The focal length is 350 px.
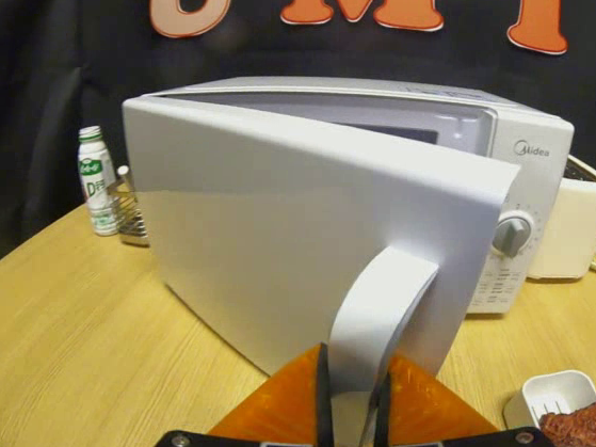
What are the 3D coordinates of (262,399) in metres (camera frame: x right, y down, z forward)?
(-0.014, 0.067, 0.103)

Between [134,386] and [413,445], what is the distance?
29.7 centimetres

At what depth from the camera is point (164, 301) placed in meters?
0.38

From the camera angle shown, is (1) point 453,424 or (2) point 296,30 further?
(2) point 296,30

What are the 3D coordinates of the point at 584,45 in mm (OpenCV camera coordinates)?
(609, -450, 467)

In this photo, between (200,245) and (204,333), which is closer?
(200,245)

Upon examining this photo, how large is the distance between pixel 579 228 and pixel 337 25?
0.63 metres

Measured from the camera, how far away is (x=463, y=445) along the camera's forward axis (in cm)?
6.3

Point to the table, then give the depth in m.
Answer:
(83,345), 0.315 m

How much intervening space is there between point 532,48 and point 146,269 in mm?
849

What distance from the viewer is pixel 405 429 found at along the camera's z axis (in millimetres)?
81

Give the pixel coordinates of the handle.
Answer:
[383,312]

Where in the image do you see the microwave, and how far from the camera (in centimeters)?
(520, 153), 22.7 centimeters

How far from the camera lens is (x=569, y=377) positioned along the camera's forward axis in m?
0.20

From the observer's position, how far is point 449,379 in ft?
0.89

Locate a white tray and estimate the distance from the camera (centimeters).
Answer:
(552, 393), 21.6 centimeters

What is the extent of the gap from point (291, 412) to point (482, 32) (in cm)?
77.7

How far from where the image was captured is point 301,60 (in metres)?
0.68

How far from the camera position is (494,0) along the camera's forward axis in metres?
0.49

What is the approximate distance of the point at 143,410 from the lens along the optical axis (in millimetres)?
247

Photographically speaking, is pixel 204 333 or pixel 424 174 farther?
pixel 204 333
